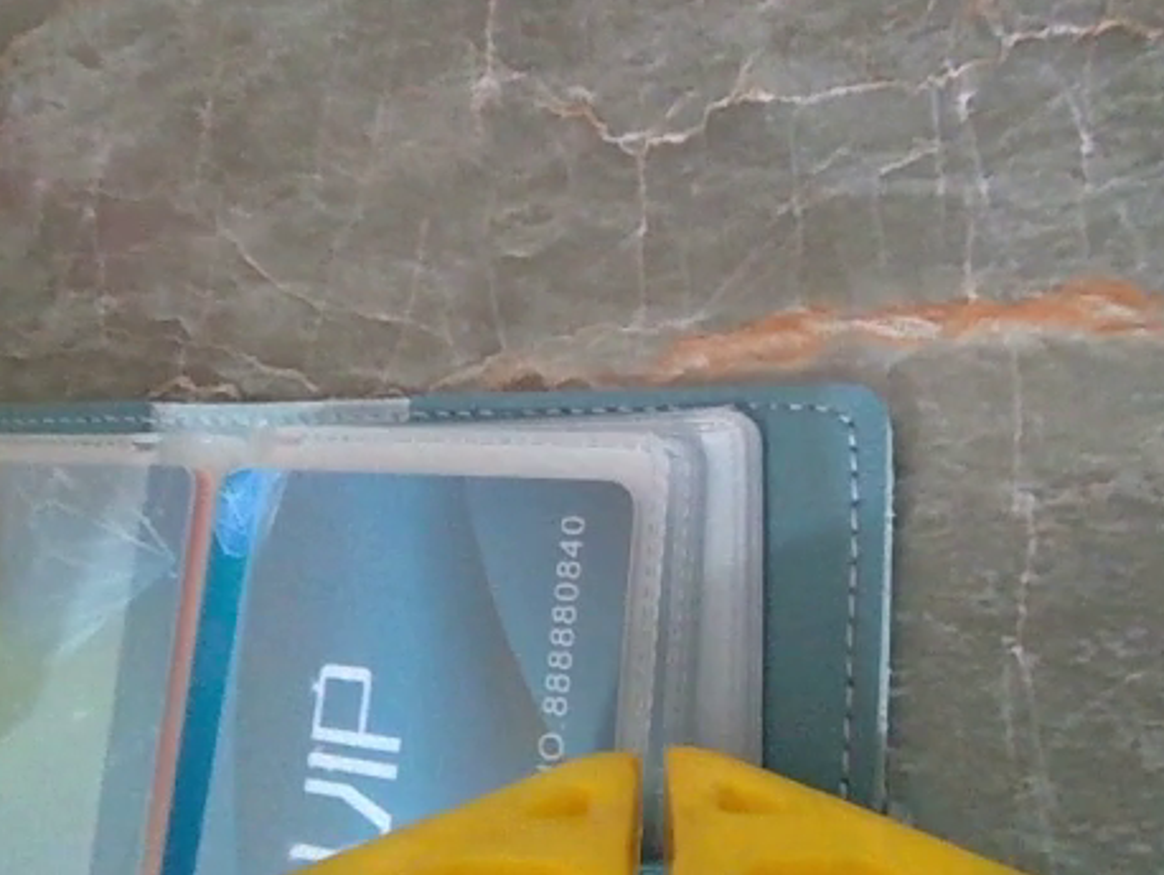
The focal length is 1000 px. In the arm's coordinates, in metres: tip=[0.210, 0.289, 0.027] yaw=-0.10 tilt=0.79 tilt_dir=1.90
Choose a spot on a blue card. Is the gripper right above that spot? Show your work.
Blue card: pixel (402, 675)
Spot straight below the gripper: (704, 784)
Gap right in the picture ≈ -0.030 m
Gap up in the picture ≈ 0.011 m
Picture right, in the arm's axes = (cos(yaw), sin(yaw)) = (cos(-0.10), sin(-0.10)) = (0.995, -0.100)
Picture up, in the arm's axes = (-sin(yaw), cos(yaw)) = (0.100, 0.995)
Move = gap right · picture right + gap up · picture up = -0.030 · (0.995, -0.100) + 0.011 · (0.100, 0.995) = (-0.029, 0.014) m
New position = tip + move = (0.210, 0.289) + (-0.029, 0.014) = (0.181, 0.303) m
Distance to move = √((-0.029)² + 0.014²) = 0.032 m
Lined up (within 0.02 m)? 0.032 ≥ 0.02, so no
